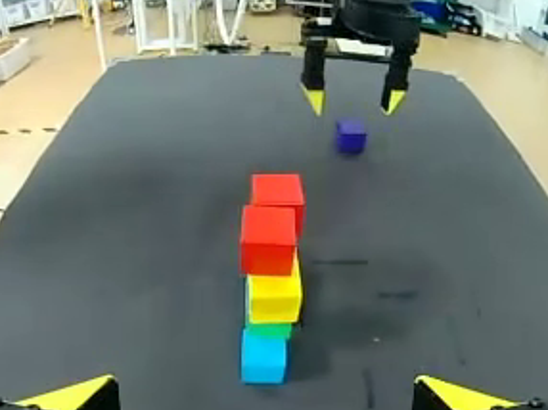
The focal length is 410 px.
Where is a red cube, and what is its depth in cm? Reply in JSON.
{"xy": [265, 236], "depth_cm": 22.5}
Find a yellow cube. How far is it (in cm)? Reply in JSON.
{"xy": [274, 297], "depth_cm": 23.5}
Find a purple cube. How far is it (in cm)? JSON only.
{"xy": [351, 131], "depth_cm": 47.6}
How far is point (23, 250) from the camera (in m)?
0.357
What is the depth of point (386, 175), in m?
0.465
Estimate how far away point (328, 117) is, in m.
0.551
